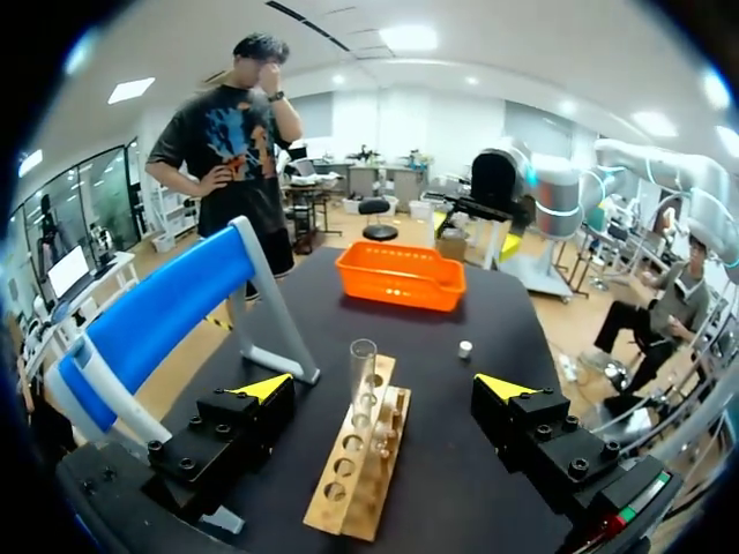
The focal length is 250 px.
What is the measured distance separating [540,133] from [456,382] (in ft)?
18.70

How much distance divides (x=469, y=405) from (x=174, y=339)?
0.41m

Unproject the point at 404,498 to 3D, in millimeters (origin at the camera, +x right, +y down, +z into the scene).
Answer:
(30, 266, 227)

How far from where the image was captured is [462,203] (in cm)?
33.8

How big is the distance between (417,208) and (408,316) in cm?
327.4

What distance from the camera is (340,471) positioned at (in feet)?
0.67

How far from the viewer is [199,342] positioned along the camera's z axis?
4.494 feet

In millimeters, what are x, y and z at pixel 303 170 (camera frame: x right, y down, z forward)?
(-818, -1244, 2264)

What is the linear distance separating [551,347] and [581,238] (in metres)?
3.39

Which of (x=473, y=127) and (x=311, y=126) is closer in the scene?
(x=473, y=127)

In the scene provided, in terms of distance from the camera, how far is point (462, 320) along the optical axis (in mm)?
532

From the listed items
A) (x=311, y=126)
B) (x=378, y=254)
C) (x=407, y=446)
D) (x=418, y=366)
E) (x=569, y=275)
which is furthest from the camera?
(x=311, y=126)

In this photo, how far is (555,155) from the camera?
3.71 metres

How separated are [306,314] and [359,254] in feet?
0.75

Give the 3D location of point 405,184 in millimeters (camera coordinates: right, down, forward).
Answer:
(387, -1647, 3598)

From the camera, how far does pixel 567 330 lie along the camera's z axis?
1573 mm

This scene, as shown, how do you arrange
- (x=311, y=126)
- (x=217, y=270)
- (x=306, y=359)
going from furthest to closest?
(x=311, y=126), (x=306, y=359), (x=217, y=270)

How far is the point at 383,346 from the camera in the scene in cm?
46.1

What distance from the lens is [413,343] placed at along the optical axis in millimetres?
471

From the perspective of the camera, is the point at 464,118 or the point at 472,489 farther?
the point at 464,118

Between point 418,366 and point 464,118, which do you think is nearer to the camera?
point 418,366

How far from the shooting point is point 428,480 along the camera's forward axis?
247 mm

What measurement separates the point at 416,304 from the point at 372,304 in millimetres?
102
